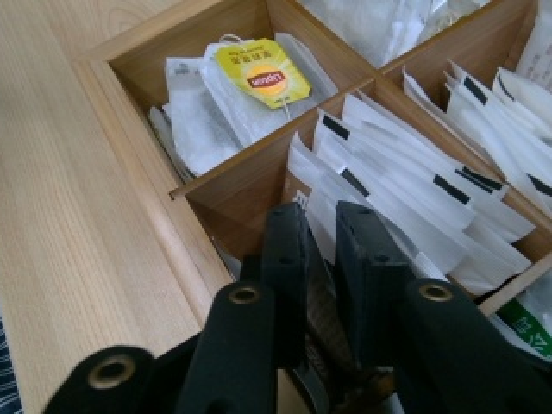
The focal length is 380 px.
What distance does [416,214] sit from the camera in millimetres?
92

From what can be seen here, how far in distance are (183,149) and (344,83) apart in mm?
61

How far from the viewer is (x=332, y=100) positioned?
0.111m

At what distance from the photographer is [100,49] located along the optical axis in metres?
0.141

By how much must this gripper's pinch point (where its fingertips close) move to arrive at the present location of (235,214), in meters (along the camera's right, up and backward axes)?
(-0.025, 0.004, -0.009)

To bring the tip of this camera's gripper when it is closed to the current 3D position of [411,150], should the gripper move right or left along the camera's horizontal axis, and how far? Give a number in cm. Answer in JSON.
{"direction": "right", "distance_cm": 2.3}

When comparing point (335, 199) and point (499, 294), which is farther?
point (335, 199)

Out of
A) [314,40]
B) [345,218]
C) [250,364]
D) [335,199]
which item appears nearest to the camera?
[250,364]

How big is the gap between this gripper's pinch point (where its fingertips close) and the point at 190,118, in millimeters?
64

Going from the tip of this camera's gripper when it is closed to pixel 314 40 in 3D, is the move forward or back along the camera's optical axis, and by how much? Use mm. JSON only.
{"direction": "forward", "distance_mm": 23}

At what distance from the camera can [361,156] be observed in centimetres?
10.2

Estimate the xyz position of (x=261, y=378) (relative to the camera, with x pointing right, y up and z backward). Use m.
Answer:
(-0.002, -0.023, -0.050)

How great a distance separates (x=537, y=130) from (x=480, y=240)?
4.4 cm

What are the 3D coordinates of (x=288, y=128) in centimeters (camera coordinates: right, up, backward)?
(0.4, 2.3, -10.9)

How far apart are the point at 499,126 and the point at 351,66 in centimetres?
4.9

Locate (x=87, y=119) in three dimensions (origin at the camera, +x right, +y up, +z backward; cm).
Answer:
(-11.5, 5.3, -23.2)

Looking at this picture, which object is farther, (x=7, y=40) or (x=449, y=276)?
(x=7, y=40)

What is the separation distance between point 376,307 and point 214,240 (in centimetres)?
4.9

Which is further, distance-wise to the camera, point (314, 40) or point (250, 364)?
point (314, 40)

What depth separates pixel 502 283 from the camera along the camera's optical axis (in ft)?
0.269

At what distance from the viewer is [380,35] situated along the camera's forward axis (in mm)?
128

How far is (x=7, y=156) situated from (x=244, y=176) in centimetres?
19.2

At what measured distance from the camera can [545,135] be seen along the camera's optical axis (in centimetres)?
10.3

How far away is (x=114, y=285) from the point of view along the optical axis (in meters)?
0.179

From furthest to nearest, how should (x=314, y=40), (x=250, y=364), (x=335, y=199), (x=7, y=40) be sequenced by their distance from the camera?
(x=7, y=40)
(x=314, y=40)
(x=335, y=199)
(x=250, y=364)

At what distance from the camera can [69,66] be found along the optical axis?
258mm

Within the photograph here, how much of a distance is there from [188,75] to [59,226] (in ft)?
0.380
